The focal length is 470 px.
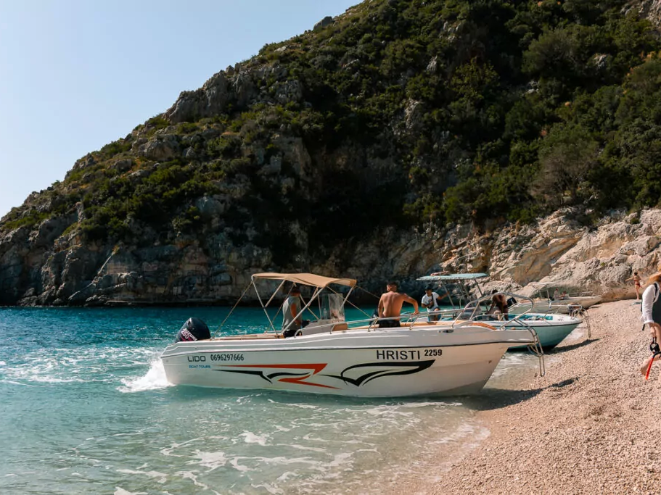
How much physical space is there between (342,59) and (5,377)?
2048 inches

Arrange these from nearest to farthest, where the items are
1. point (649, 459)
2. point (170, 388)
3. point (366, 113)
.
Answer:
point (649, 459)
point (170, 388)
point (366, 113)

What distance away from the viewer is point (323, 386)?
32.2ft

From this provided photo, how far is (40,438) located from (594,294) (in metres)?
26.4

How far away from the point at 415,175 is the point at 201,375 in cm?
3834

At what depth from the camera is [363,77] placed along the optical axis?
2150 inches

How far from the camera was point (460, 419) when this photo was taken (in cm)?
785

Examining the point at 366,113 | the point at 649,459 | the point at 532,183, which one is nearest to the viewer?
the point at 649,459

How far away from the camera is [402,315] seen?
9.42 meters

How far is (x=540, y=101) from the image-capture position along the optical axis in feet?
145

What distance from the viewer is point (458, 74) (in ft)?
165

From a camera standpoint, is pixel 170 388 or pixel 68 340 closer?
pixel 170 388

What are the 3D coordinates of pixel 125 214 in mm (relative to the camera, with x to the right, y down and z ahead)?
(-19713, -3209, 45051)

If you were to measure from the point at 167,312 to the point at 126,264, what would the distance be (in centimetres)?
858

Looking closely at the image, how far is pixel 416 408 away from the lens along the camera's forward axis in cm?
863

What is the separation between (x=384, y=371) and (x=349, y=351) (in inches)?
31.6

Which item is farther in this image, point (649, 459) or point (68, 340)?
point (68, 340)

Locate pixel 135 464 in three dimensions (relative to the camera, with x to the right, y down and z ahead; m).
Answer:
(-2.88, 3.20, 6.92)

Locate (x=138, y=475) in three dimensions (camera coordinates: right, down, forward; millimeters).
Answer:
(-2660, 3154, 6490)

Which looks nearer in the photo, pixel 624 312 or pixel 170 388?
pixel 170 388

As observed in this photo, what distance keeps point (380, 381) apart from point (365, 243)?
37904 mm

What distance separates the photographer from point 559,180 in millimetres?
34782

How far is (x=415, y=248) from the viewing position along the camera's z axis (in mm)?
42596
